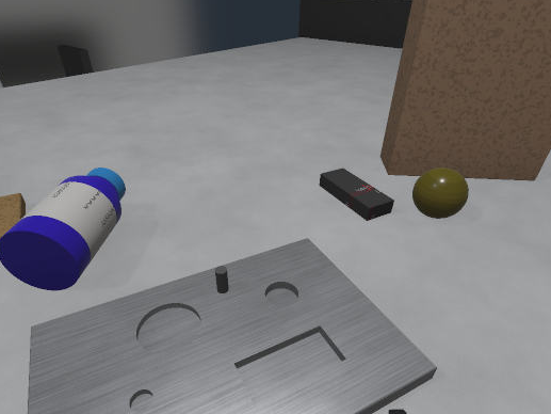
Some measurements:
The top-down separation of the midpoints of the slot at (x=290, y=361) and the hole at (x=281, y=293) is 44 mm.
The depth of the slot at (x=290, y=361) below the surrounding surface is 5 mm.
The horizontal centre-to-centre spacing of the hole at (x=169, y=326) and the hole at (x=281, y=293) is 64 mm.
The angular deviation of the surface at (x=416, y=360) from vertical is 90°.
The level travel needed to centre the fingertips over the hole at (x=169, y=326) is 77 mm.
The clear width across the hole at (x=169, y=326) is 33 mm.
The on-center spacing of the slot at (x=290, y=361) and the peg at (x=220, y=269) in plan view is 60 mm.
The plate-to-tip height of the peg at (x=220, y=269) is 15 mm.
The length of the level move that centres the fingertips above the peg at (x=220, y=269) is 93 mm.
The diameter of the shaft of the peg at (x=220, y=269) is 7 mm.
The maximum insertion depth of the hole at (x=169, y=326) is 4 mm.
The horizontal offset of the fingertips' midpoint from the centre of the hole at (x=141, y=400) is 52 mm.
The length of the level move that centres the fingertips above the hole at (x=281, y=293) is 90 mm.
